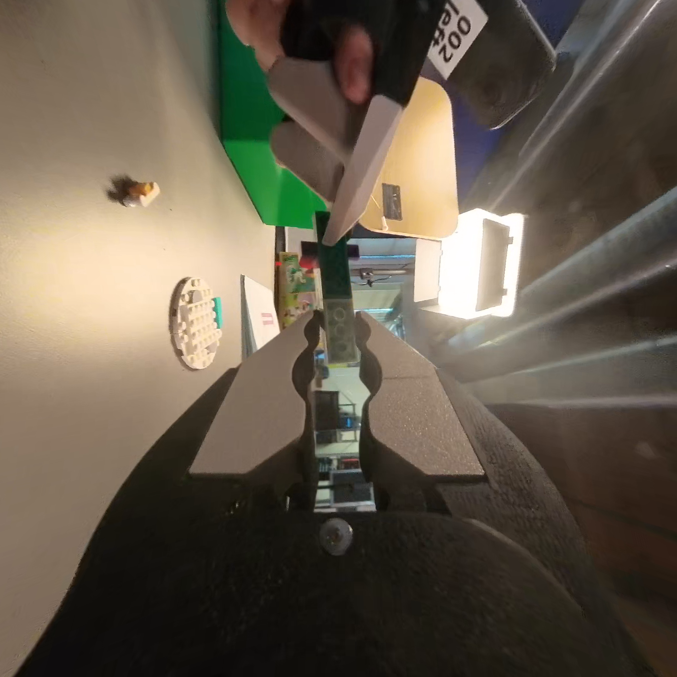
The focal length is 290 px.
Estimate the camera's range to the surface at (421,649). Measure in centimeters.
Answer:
Approximately 3.9cm.
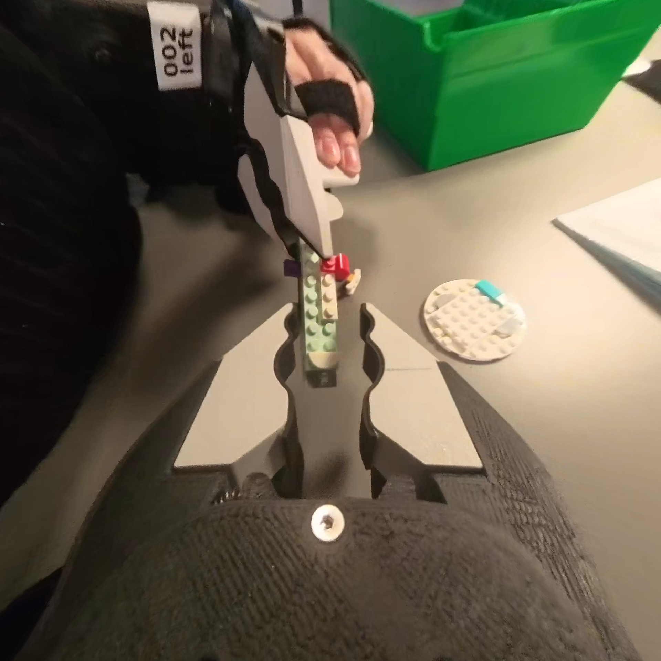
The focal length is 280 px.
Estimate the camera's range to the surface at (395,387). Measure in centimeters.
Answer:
Approximately 8.4cm.
